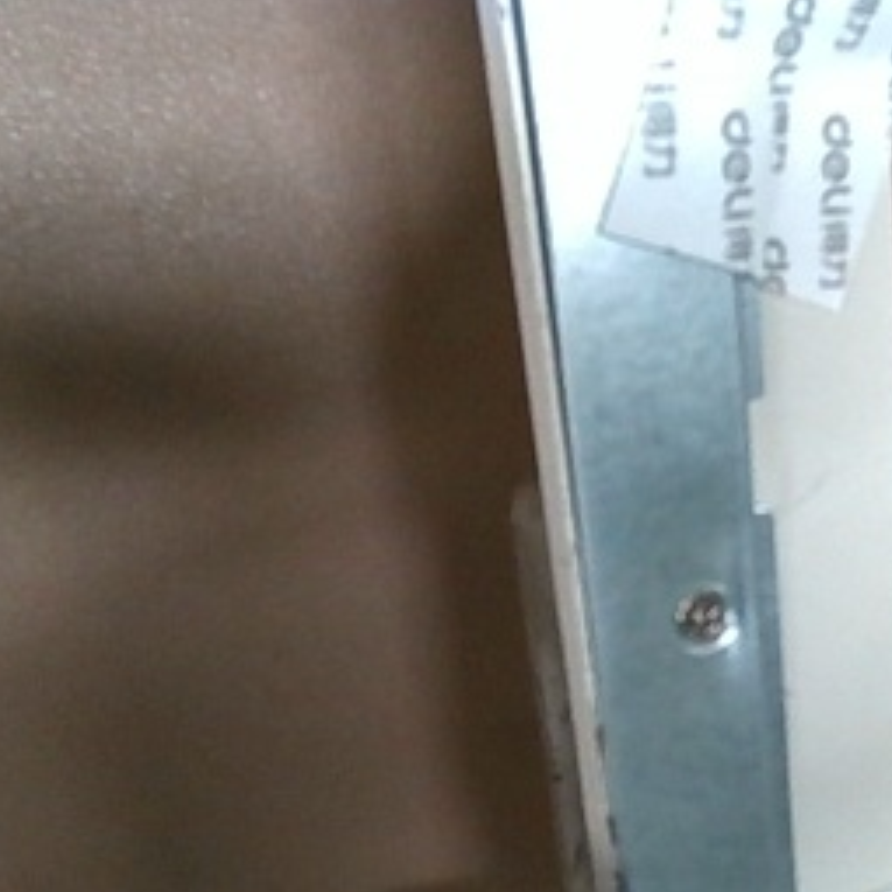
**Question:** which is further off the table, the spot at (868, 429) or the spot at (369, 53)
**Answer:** The spot at (868, 429).

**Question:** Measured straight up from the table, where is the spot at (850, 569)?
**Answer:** About 5.7 cm.

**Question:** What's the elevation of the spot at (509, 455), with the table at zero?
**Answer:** About 0.0 cm.

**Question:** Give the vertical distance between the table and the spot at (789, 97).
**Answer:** About 5.8 cm.

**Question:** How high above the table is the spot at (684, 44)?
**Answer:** About 5.9 cm.

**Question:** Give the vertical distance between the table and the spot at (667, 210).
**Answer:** About 5.9 cm.

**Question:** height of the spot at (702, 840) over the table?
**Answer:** About 5.8 cm.

